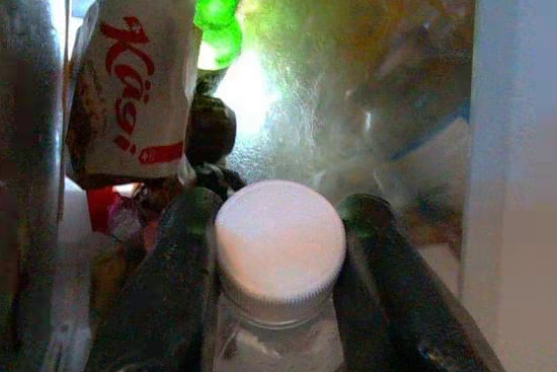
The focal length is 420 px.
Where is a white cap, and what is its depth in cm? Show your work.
Position in the image: (281, 234)
Opposite edges: (280, 180), (280, 322)
Span in the image = 322 - 180 = 142 px
Physical span ≈ 3.1 cm
Distance = focal length · physical span / span in the image = 420 · 3.1 / 142 = 9.2 cm
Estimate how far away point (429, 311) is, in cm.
6.3
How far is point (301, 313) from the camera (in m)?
0.09
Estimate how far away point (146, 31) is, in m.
0.30
